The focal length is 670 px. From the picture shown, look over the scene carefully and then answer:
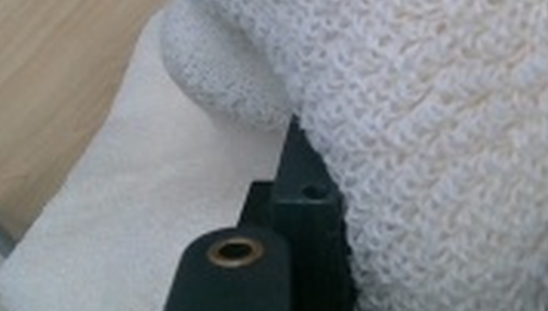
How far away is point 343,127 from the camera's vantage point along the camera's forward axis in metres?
0.08

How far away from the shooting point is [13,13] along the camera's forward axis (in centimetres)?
46.7

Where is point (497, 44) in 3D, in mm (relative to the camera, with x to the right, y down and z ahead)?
(27, -13, 76)

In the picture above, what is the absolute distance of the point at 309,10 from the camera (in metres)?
0.09

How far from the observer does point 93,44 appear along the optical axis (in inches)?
17.61

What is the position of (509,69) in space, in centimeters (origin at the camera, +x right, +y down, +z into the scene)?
(2.8, -1.0, 7.6)

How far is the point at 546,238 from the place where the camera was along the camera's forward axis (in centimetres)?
7.7

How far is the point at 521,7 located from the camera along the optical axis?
7.5 centimetres

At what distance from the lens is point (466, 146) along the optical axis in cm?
7.7

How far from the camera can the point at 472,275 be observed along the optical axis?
0.08 metres

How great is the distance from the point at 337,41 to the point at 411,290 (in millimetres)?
32

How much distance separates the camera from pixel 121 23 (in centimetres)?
44.8

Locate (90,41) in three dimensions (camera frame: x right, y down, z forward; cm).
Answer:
(-11.7, -7.5, 44.8)
